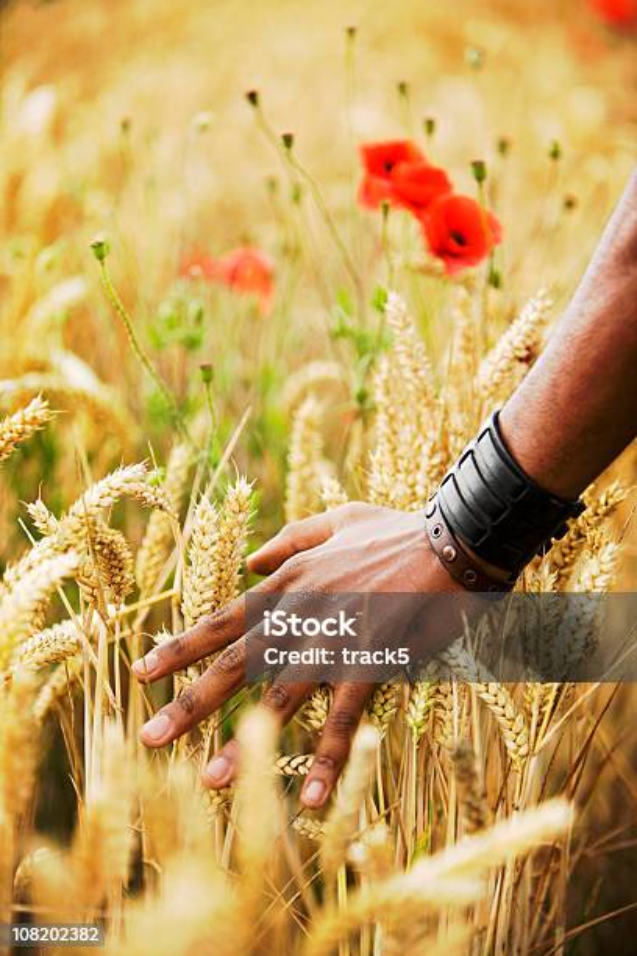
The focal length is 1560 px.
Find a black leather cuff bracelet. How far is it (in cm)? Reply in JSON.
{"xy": [500, 505], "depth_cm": 80.1}
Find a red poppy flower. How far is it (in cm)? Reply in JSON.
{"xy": [398, 175], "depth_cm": 107.5}
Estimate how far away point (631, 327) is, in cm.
73.8
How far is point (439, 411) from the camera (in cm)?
90.6
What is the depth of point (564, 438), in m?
0.774
